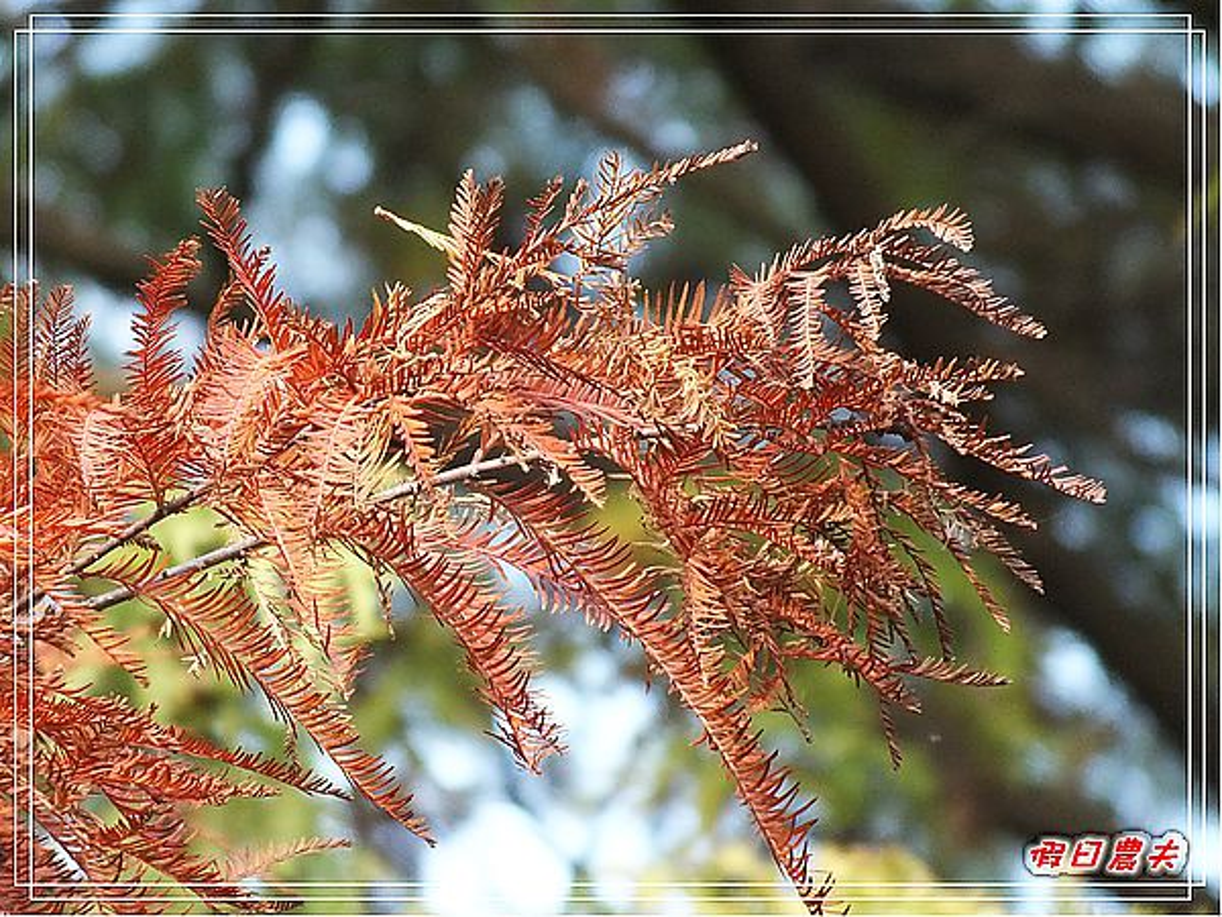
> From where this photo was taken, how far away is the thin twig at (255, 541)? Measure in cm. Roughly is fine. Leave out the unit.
57
